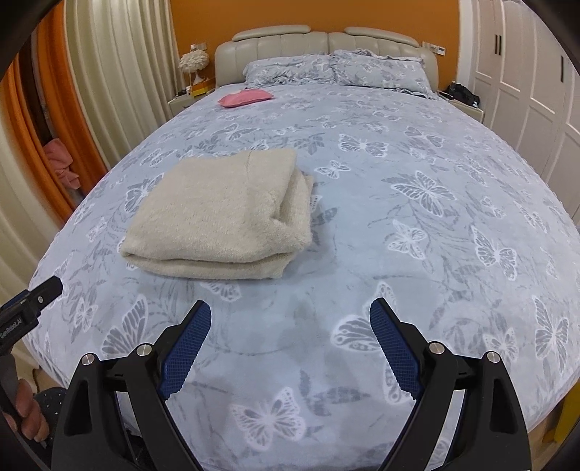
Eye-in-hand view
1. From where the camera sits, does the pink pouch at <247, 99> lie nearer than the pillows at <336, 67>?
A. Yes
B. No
A.
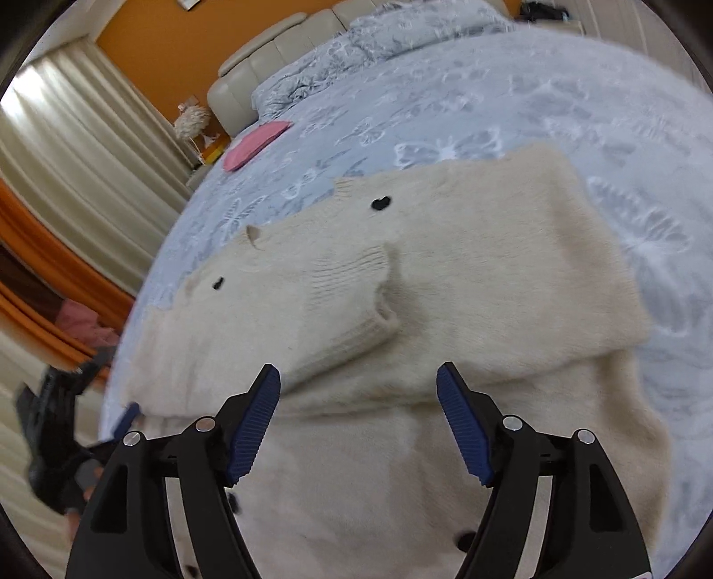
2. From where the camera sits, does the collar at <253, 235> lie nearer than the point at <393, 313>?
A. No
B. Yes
A.
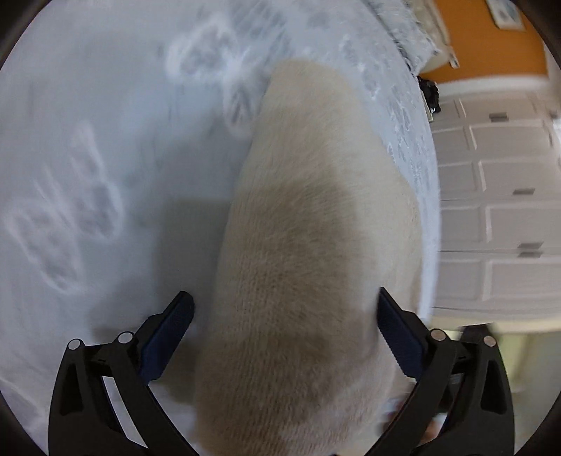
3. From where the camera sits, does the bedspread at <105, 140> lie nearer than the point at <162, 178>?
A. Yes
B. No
A.
